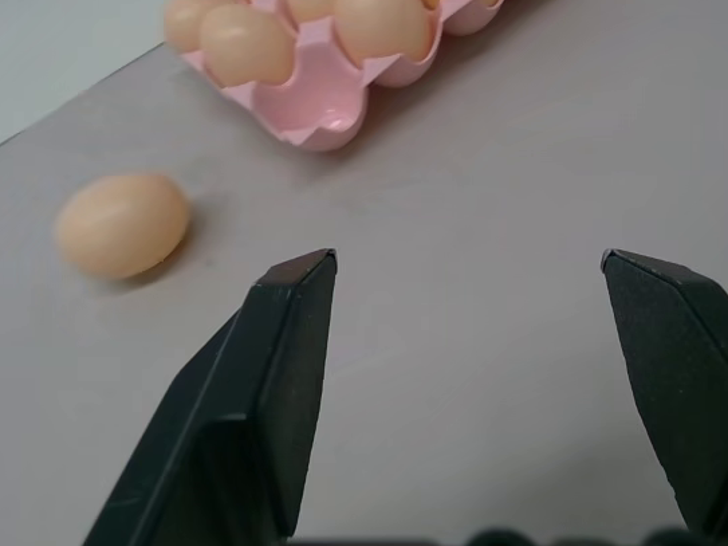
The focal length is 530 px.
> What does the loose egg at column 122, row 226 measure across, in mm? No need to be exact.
49
